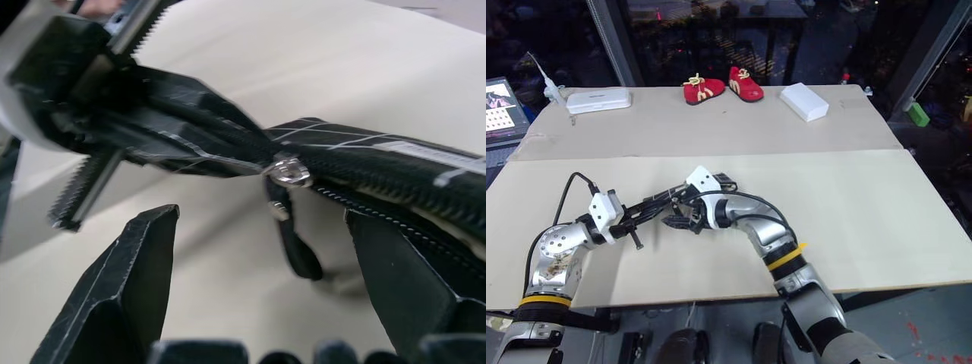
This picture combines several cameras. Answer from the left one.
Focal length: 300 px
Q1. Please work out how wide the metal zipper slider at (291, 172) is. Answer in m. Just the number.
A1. 0.012

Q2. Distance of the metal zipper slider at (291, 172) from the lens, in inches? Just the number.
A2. 3.5

